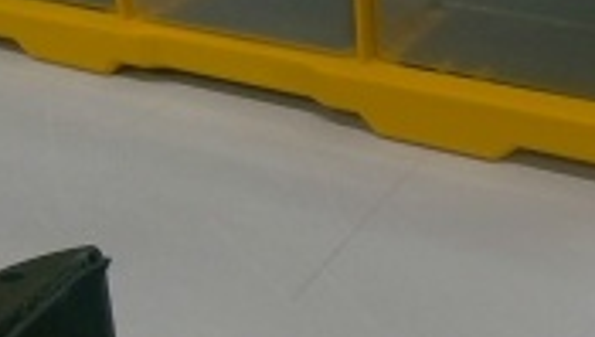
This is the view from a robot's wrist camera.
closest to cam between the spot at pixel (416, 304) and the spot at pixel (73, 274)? the spot at pixel (73, 274)
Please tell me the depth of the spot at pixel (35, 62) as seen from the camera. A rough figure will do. 39 centimetres
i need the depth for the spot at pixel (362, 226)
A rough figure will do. 24 centimetres
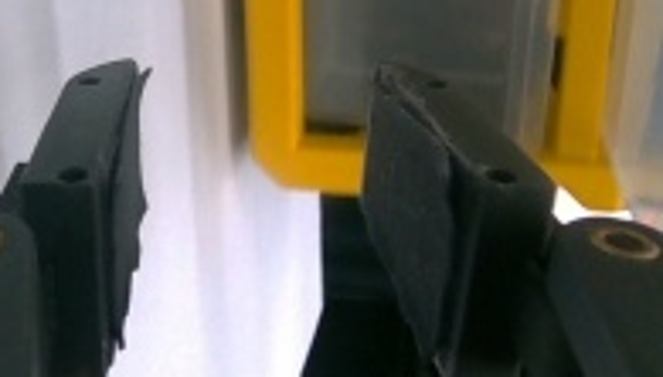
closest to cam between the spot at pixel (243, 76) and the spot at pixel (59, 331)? the spot at pixel (59, 331)
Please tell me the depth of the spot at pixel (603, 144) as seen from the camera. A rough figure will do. 25 centimetres
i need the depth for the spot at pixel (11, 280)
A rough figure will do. 6 centimetres
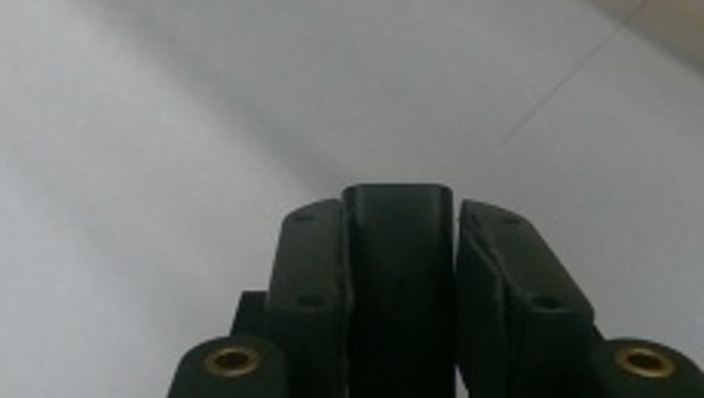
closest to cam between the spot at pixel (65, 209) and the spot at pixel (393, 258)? the spot at pixel (393, 258)
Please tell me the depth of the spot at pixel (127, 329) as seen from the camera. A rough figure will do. 15 centimetres
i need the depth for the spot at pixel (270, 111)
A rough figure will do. 18 centimetres
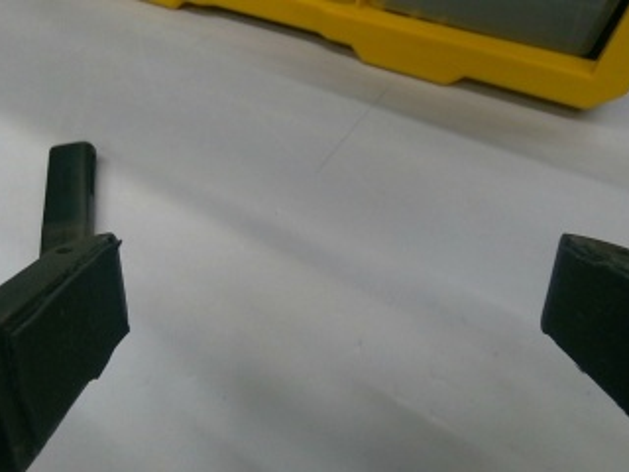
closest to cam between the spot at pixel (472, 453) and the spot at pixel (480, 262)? the spot at pixel (472, 453)
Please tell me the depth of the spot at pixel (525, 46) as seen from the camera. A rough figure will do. 21 centimetres
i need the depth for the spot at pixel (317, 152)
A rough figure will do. 19 centimetres
